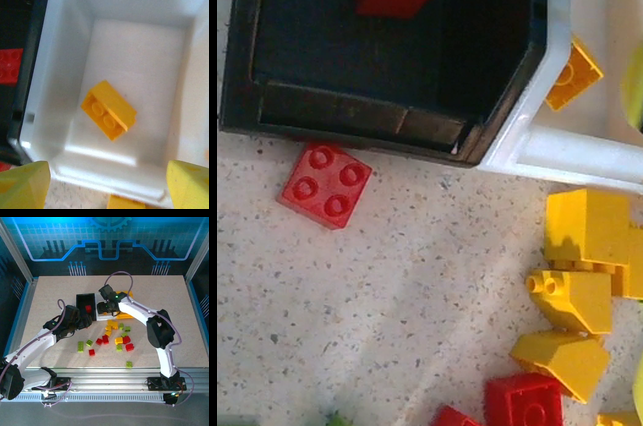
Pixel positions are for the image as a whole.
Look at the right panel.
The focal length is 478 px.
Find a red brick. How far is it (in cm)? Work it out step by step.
Pixel: (325, 185)
Edges: (309, 217), (343, 151)
Apparent size = sqrt((343 - 309)^2 + (217 - 151)^2) = 74 px
Actual size: about 3.4 cm
Distance from the camera = focal length * actual size / apparent size = 478 * 3.4 / 74 = 22.0 cm
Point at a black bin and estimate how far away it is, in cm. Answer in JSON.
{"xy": [366, 104], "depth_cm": 19.8}
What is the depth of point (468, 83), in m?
0.227
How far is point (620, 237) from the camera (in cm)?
25.6
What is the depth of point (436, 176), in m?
0.255
